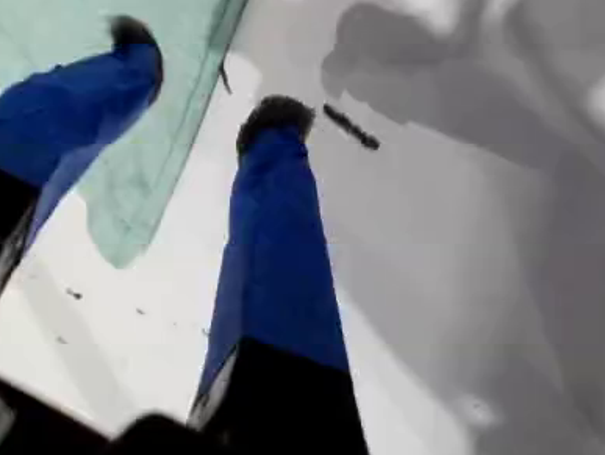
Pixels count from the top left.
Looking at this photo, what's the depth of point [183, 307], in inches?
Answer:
I'd say 9.8 inches.
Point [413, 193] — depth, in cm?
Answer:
Its depth is about 16.4 centimetres.
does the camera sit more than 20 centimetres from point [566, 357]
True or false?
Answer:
False.
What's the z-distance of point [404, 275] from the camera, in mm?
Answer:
It's about 175 millimetres away.
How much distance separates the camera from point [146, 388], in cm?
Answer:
Roughly 28.9 centimetres.
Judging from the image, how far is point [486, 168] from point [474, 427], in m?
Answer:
Roughly 0.062 metres in a straight line.
